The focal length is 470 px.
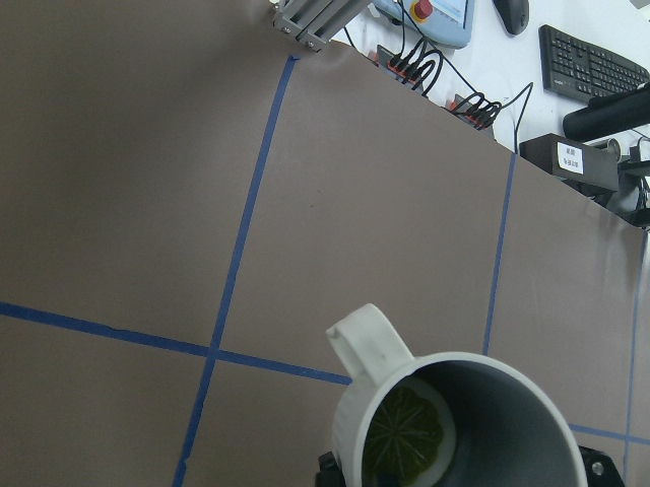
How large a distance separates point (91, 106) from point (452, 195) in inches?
18.40

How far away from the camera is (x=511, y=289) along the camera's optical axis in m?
0.723

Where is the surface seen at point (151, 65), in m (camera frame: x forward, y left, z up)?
(0.474, 0.174, 0.182)

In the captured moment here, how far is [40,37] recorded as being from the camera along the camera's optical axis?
0.425 m

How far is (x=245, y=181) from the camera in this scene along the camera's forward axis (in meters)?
0.514

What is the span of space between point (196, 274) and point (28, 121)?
201 millimetres

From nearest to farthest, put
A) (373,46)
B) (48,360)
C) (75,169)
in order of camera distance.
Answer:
(48,360), (75,169), (373,46)

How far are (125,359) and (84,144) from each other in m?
0.202

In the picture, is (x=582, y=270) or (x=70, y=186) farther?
(x=582, y=270)

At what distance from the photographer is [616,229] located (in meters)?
0.896

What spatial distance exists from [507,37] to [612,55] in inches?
14.51

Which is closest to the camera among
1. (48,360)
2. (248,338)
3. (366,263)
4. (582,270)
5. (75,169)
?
(48,360)

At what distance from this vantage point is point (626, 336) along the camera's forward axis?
877 millimetres

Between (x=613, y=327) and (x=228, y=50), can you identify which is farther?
(x=613, y=327)

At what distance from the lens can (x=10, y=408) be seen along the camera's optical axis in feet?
1.267

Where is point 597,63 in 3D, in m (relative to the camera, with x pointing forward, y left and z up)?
(1.084, -0.627, 0.422)

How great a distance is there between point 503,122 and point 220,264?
67.4cm

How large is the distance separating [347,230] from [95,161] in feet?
0.931

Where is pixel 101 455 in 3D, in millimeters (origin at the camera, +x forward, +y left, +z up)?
(416, 198, -185)

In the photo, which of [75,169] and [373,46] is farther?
[373,46]

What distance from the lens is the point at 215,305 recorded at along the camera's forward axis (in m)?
0.483

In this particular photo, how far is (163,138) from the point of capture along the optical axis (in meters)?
0.473

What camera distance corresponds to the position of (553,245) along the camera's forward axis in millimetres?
789
